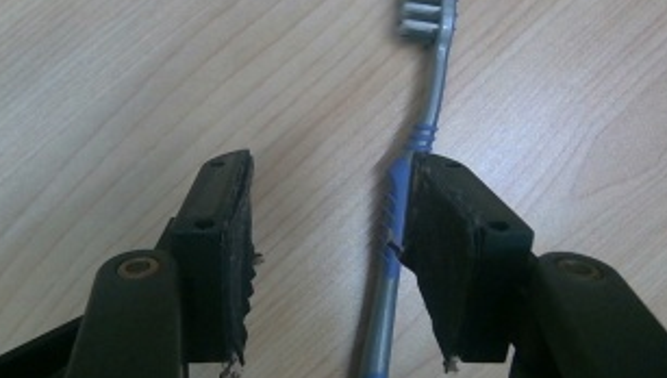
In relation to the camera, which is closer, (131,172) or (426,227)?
(426,227)

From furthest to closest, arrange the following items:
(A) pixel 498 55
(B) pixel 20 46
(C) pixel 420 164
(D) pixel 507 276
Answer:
(A) pixel 498 55 → (B) pixel 20 46 → (C) pixel 420 164 → (D) pixel 507 276

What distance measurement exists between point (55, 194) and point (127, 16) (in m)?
0.063

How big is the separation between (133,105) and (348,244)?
0.085 metres

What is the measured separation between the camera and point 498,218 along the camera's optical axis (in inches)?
3.14

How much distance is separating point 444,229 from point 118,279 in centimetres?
5.6

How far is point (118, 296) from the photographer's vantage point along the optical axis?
0.064 metres

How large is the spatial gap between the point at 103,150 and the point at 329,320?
9.3cm

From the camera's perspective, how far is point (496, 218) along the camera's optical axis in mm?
80

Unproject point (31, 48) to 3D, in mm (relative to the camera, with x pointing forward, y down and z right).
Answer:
(142, -45, -98)

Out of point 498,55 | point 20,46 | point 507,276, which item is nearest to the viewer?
point 507,276

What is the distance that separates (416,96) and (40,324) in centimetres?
14.5

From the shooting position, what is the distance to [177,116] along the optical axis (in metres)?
0.150

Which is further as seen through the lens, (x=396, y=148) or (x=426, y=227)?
(x=396, y=148)

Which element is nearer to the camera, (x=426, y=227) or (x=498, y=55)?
(x=426, y=227)

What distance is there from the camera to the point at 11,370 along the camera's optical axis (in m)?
0.059

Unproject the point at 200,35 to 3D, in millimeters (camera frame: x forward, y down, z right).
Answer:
(151, -51, -44)

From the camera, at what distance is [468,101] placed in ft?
0.546

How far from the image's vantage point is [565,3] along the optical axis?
0.564 ft

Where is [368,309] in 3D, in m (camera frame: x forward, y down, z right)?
(0.162, 0.041, 0.011)

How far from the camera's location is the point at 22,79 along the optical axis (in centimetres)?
14.2

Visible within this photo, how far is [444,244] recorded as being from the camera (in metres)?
0.088

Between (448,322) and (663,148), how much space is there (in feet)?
0.457
